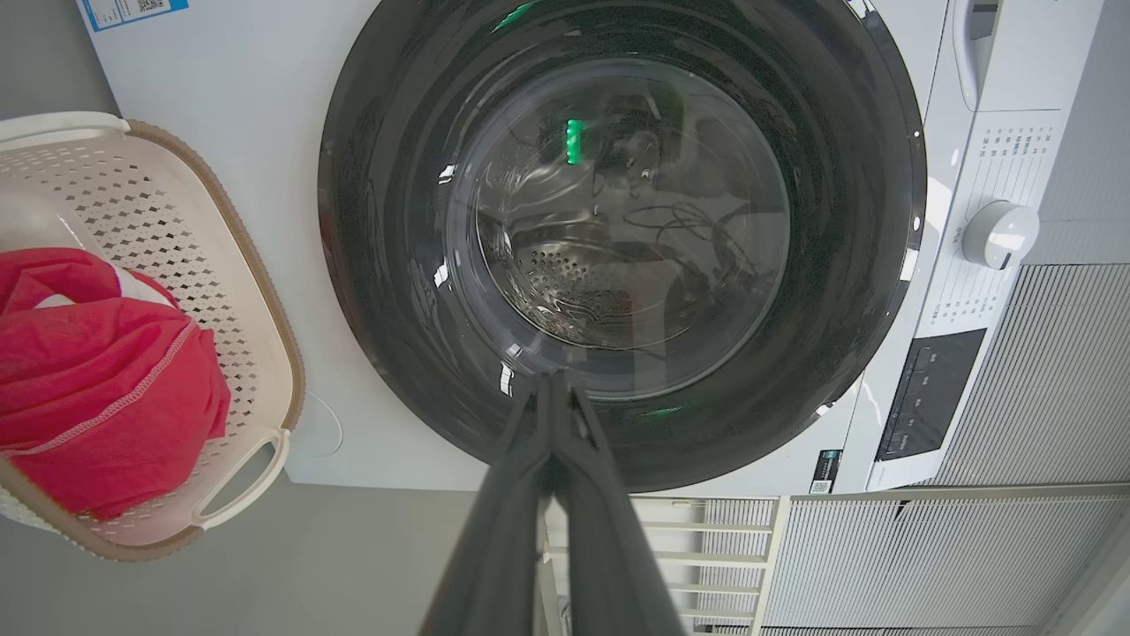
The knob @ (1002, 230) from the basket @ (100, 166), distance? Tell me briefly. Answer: The actual distance between the knob @ (1002, 230) and the basket @ (100, 166) is close to 66.9 centimeters.
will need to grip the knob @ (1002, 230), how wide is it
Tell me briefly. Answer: Edge to edge, the knob @ (1002, 230) spans 4.8 centimeters.
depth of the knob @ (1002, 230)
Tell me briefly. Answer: The camera is separated from the knob @ (1002, 230) by 30.7 centimeters.
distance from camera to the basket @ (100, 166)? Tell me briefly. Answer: From the lens, the basket @ (100, 166) is about 30.1 centimeters away.
